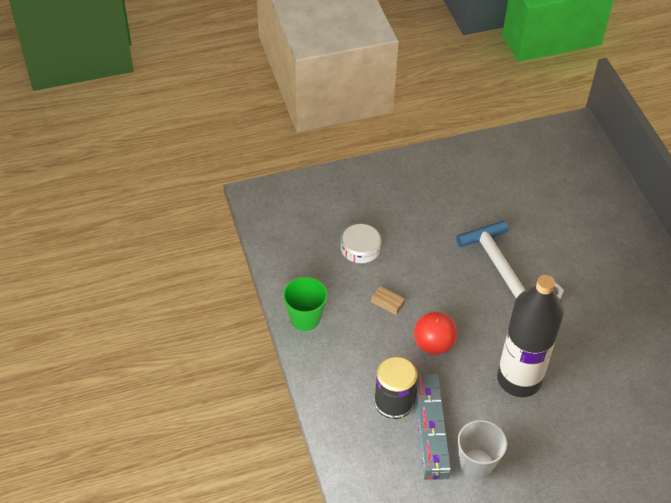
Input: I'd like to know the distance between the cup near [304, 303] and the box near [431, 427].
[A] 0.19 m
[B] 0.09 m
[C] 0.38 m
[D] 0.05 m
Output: C
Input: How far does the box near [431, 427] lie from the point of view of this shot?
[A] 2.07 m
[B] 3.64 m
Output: A
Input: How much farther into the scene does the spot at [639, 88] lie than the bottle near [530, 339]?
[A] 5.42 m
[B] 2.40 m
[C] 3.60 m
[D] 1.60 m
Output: D
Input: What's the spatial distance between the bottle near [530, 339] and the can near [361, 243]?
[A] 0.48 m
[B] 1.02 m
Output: A
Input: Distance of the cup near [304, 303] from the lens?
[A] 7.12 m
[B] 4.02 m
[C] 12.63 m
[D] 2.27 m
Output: D
